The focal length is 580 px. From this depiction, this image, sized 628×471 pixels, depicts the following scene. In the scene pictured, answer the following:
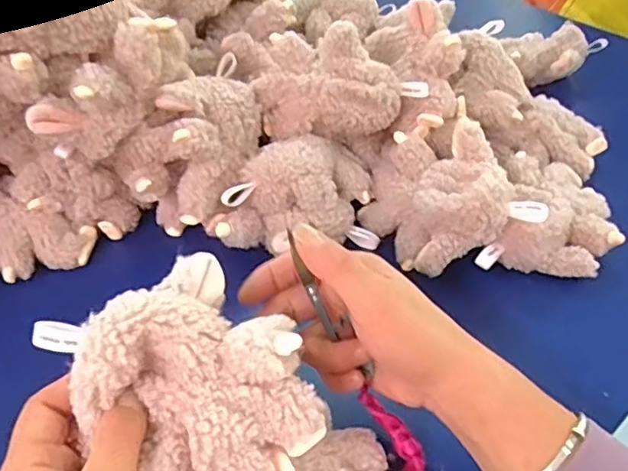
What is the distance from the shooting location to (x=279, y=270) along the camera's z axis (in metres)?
0.359

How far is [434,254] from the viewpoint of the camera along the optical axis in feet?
1.506

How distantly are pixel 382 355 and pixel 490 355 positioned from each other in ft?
0.198

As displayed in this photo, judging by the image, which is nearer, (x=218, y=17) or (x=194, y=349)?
(x=194, y=349)

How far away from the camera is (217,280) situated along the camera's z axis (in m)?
0.328

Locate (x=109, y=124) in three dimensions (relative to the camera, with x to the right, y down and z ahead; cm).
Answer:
(-15.7, -8.5, 44.6)

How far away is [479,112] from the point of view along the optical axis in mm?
553

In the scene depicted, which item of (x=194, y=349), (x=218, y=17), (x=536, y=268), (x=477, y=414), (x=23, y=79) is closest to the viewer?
(x=194, y=349)

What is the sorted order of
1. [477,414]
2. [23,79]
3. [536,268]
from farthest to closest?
[536,268] > [23,79] > [477,414]

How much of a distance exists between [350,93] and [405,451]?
0.281 meters

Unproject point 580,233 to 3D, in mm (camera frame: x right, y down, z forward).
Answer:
(219, -2, 479)

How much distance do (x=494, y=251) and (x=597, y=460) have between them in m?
0.180

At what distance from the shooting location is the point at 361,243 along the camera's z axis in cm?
50.6

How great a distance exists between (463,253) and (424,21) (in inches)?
8.64

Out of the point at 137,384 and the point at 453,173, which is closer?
the point at 137,384

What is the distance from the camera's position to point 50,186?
0.504 metres

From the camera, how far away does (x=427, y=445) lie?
38.3 centimetres

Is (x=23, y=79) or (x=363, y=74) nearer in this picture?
(x=23, y=79)

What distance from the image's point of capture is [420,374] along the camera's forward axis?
32.2 centimetres

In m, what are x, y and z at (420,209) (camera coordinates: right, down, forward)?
(0.087, -0.021, 0.477)

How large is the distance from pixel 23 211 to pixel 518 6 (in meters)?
0.703

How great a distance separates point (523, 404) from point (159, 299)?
0.200 meters

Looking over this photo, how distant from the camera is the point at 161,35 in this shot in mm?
451
